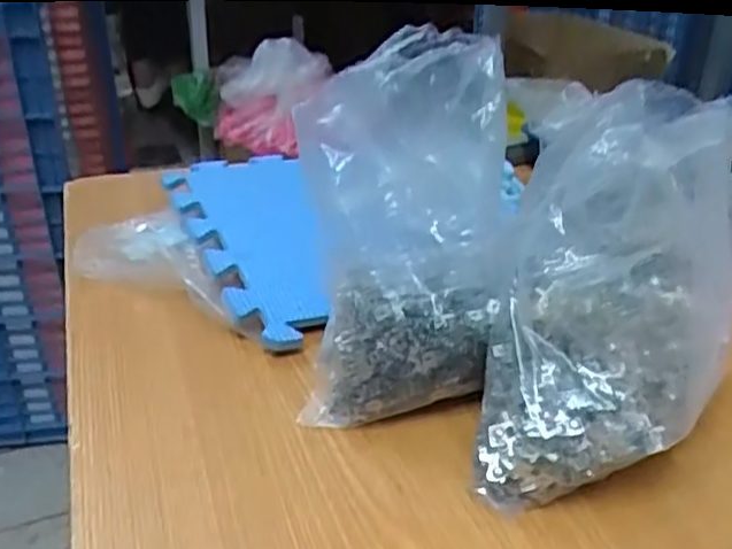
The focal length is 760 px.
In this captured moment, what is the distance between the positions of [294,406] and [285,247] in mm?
320

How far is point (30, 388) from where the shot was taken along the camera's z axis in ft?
5.274

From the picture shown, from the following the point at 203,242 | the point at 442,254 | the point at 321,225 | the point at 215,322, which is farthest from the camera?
the point at 321,225

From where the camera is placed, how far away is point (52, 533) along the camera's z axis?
1392mm

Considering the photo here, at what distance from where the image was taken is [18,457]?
1643 millimetres

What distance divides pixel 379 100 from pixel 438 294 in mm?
119

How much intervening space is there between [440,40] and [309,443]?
0.827 feet

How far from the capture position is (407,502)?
396mm

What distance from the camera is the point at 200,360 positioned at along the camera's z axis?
1.693 ft

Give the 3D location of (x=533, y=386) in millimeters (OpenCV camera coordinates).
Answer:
(87, 58, 389)

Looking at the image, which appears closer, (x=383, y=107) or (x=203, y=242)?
(x=383, y=107)

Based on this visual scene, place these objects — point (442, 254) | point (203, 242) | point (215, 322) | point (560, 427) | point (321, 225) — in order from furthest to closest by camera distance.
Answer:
point (321, 225)
point (203, 242)
point (215, 322)
point (442, 254)
point (560, 427)

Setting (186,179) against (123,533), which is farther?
(186,179)

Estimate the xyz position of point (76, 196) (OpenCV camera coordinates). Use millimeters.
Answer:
(-289, -78, 776)

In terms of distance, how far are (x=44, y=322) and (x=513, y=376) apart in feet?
4.481

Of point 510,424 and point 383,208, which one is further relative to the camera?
point 383,208

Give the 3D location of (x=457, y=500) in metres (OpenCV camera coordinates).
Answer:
(0.048, 0.118, 0.392)

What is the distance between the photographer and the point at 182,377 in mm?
501

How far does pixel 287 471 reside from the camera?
1.363 feet

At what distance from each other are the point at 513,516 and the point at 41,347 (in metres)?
1.390

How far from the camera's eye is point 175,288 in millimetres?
575

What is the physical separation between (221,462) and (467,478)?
0.135 m

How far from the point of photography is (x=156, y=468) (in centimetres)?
42.1
